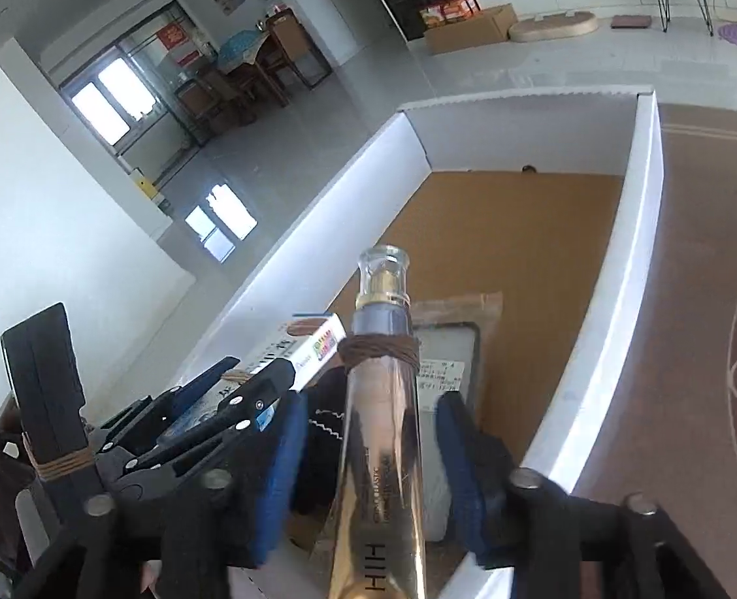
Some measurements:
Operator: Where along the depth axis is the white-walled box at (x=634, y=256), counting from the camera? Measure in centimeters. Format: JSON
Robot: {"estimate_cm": 18.5}
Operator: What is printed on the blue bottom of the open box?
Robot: The bottom of the open box is brown, not blue, and no printing can be seen on it.
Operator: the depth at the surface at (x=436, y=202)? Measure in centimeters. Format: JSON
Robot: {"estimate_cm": 46.3}
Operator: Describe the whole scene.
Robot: A gripper with dark fingers is at a shiny gold bottle, above an open box with white sides and a brown bottom. Other items lie in the box, including a flat grey object in clear plastic and something black. Behind it is a room with a glossy floor, a window, and a dining table with chairs.
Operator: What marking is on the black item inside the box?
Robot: White wavy lines
